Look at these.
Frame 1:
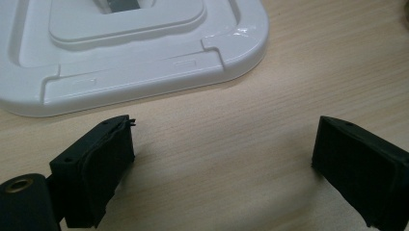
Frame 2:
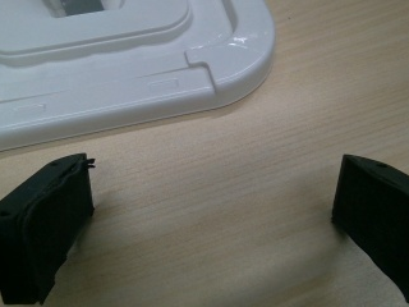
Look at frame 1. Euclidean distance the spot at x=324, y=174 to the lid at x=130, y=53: 0.118m
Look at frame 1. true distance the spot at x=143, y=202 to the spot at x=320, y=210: 0.079m
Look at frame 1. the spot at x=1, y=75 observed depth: 0.114m
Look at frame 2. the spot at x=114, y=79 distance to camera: 0.117m
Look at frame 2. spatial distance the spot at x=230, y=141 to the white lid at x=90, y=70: 0.070m
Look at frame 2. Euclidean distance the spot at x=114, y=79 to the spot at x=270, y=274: 0.097m
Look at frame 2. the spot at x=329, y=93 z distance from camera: 0.130m
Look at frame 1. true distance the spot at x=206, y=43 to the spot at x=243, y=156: 0.067m
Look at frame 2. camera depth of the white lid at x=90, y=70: 0.121m
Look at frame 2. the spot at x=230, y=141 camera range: 0.116m
